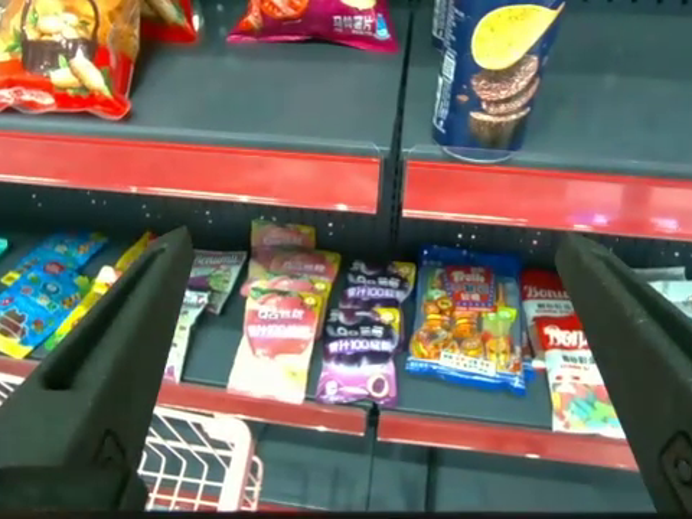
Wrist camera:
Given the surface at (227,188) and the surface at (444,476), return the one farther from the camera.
surface at (444,476)
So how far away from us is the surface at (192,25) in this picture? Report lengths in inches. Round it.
19
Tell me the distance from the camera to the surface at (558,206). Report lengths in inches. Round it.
13
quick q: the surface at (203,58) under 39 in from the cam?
yep
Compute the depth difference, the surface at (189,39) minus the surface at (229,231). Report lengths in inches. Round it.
-15
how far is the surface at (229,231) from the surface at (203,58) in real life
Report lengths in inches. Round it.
17
